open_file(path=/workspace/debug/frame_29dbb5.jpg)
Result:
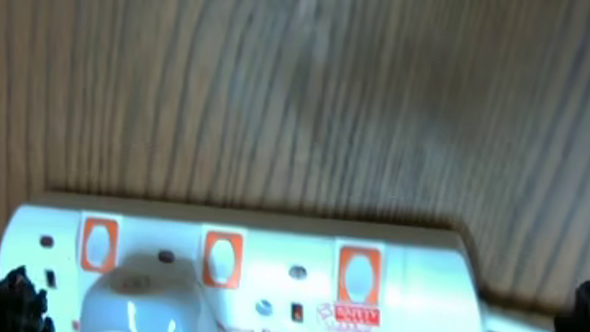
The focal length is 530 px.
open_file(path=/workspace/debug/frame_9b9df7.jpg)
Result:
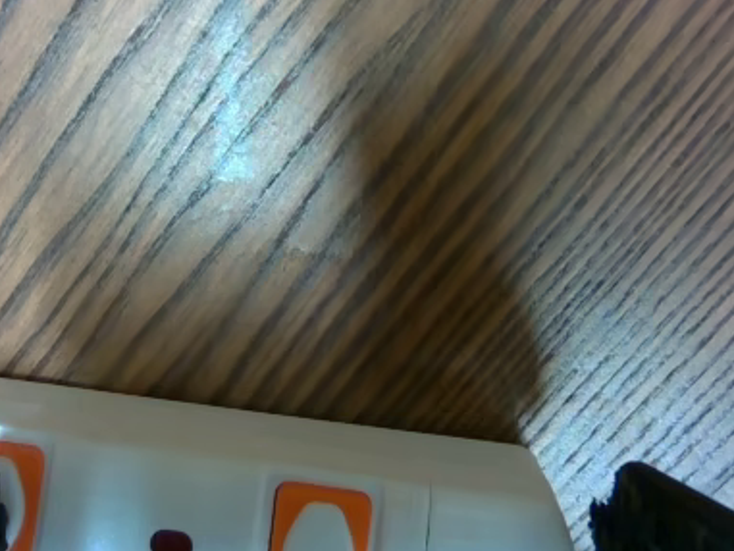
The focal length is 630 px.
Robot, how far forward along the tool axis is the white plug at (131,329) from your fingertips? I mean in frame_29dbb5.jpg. Estimated 6.1 centimetres.
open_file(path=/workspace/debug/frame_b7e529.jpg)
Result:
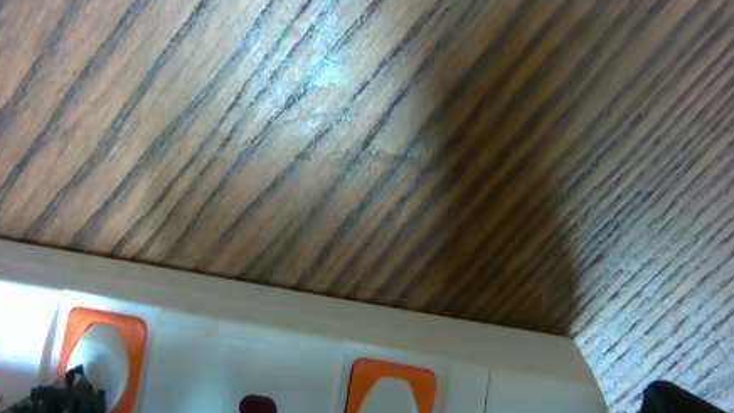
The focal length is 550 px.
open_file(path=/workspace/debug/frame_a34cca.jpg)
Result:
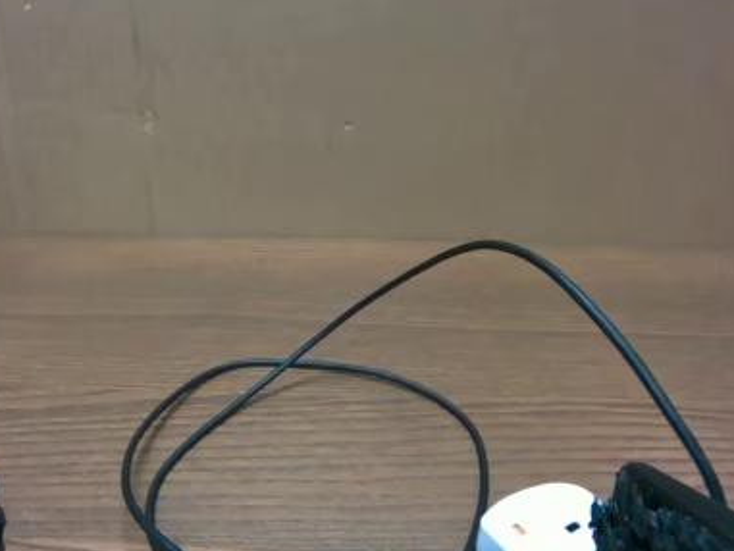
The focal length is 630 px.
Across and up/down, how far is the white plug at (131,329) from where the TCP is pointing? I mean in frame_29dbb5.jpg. The offset is 6.3 centimetres to the left and 7.2 centimetres down.
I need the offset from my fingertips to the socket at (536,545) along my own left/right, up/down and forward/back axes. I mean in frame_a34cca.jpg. The socket at (536,545) is 10.0 centimetres to the right, 15.6 centimetres down and 12.7 centimetres forward.
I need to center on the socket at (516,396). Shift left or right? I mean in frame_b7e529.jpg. Right, I think.
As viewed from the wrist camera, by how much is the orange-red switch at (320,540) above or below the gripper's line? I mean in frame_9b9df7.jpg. I'd say 1.0 centimetres down.
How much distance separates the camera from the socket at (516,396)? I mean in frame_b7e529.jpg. Somewhere near 9.8 centimetres.
